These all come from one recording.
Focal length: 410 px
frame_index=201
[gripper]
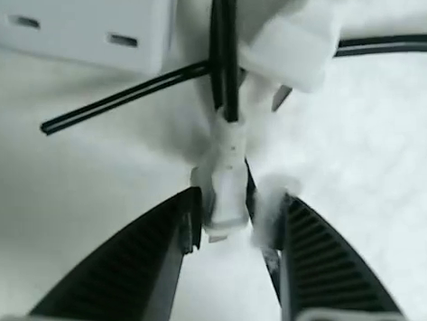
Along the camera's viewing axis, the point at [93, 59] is 96 mm out.
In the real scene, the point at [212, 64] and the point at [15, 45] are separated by 48 mm, point to point.
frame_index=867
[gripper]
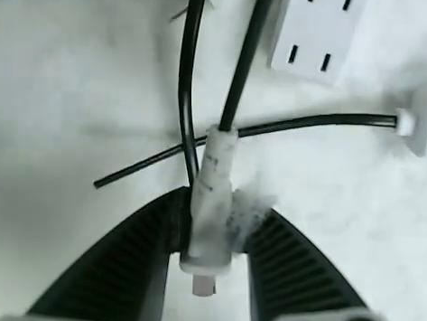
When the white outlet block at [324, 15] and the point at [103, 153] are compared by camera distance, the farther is the point at [103, 153].
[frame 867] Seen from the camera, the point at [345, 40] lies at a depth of 136 mm.
